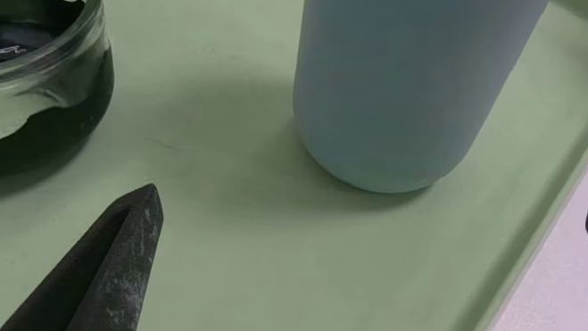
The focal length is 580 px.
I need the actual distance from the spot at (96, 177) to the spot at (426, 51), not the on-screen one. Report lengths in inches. 4.6 inches
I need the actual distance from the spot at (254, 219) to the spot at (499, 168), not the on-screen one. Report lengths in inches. 4.0 inches
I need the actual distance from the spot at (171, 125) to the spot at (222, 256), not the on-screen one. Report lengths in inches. 2.4 inches
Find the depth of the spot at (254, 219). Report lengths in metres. 0.195 metres
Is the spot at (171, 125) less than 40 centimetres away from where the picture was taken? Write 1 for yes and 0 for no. 1
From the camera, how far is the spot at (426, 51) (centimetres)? 15.1 centimetres
